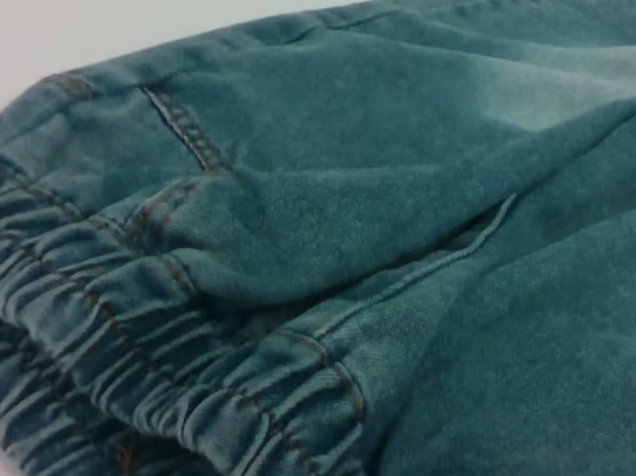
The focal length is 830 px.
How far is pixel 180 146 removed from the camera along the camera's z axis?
306mm

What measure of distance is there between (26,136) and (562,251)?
0.613 feet

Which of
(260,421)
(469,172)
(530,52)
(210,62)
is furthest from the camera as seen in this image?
(530,52)

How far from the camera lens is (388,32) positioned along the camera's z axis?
42.1cm

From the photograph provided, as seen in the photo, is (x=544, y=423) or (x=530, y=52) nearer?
(x=544, y=423)

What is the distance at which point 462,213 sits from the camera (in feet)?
0.946

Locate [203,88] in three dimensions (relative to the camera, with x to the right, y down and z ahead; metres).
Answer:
(-0.045, -0.059, 0.336)

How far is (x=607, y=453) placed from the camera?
237mm

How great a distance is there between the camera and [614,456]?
0.237m

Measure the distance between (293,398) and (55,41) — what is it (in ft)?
0.694

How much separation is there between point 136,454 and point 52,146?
0.124 metres

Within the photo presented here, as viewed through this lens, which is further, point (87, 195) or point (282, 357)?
point (87, 195)

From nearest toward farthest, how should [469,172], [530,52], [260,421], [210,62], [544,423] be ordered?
[260,421] → [544,423] → [469,172] → [210,62] → [530,52]

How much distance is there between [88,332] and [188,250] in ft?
0.130

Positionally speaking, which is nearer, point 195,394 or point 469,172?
point 195,394

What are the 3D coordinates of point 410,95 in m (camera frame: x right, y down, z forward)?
(0.040, -0.062, 0.368)

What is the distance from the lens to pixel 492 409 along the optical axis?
0.244 m

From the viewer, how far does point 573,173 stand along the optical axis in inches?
12.54

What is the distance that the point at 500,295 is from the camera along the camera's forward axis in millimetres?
272

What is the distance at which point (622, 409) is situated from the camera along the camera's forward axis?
25.1 cm

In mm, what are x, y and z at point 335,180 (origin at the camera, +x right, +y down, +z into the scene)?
(6, -19, 274)

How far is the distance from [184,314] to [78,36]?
0.593 ft

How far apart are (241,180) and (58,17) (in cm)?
15.3
